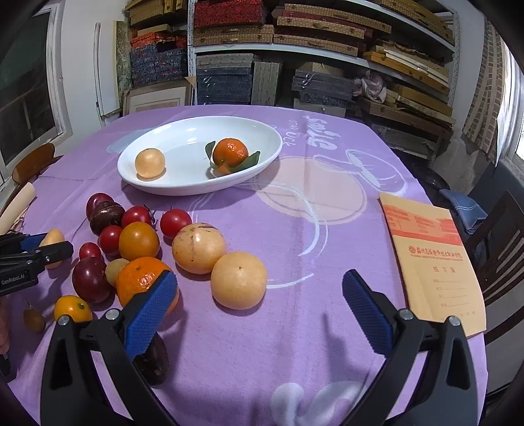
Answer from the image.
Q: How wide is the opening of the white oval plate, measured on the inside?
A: 248 millimeters
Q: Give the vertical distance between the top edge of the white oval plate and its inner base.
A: 29 millimeters
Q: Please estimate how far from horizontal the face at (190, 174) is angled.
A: 1 degree
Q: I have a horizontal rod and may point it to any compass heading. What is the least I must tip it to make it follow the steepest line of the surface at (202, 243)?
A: 31 degrees
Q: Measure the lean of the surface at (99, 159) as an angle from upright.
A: 90 degrees
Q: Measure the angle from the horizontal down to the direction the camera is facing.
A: 42 degrees
